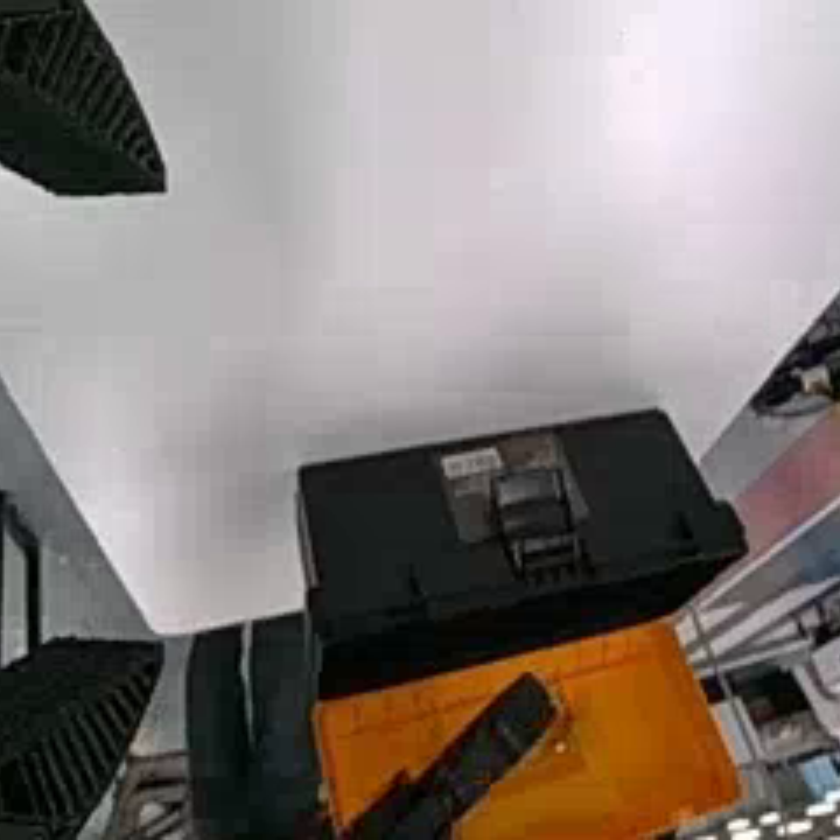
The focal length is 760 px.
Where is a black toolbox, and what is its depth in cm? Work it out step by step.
Location: (505, 544)
Edge pixels: (308, 583), (733, 512)
Span in the image = √((733 − 308)² + (583 − 512)²) = 431 px
True span ≈ 34.2 cm
Distance = focal length × true span ÷ span in the image = 760 × 34.2 ÷ 431 = 60.3 cm
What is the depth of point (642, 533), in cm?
59.7
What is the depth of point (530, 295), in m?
0.493
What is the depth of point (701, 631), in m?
5.123
